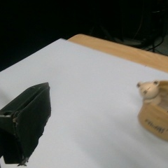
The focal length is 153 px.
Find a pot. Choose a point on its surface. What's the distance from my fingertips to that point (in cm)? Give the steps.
Where the fingertips would meet: pixel (111, 92), depth ≈ 11.2 cm
Pot: pixel (160, 118), depth ≈ 22.5 cm
Ahead = object depth - fingertip depth = 22.5 - 11.2 = 11.3 cm
Right of the fingertips ≈ 8.2 cm
Down from the fingertips ≈ 4.5 cm
Total distance = √(ahead² + right² + down²) = √(11.3² + 8.2² + 4.5²) = 14.7 cm
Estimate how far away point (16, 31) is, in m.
0.992
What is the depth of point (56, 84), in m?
0.418
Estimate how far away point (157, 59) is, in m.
0.465
